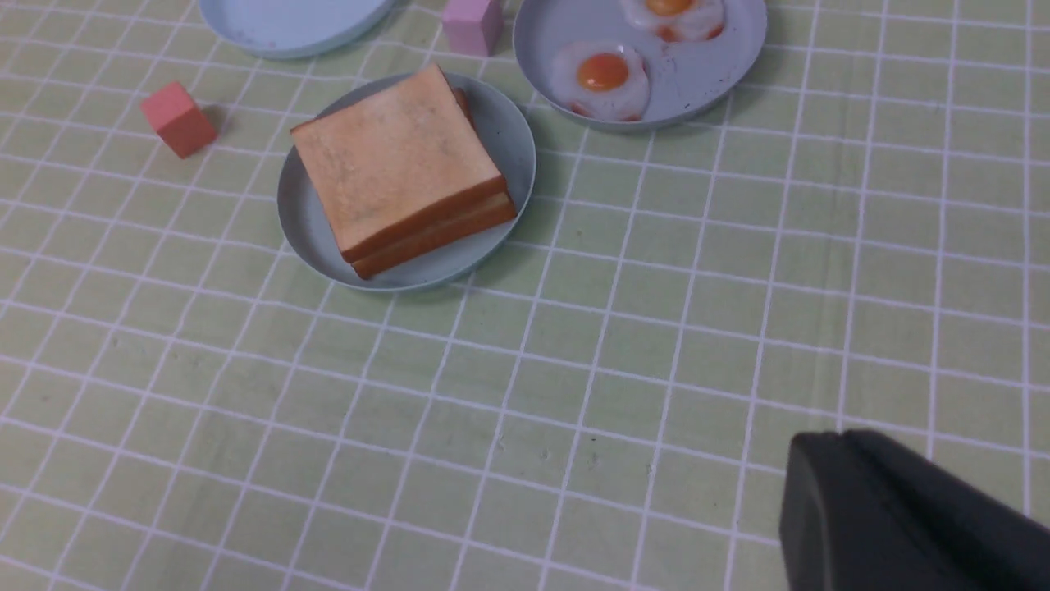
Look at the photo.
- Suppose the salmon cube located at (180, 124) gets towed away from the toast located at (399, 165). Which side of the salmon cube located at (180, 124) is at the front, left or right?
= left
- If the aim is to nudge the toast so it ends up nearer the salmon cube located at (180, 124), should the gripper contact the toast on its left or right side from the camera's perspective?
= right
- Which would take less wrapping paper to cover completely, the toast or the salmon cube located at (180, 124)?
= the salmon cube
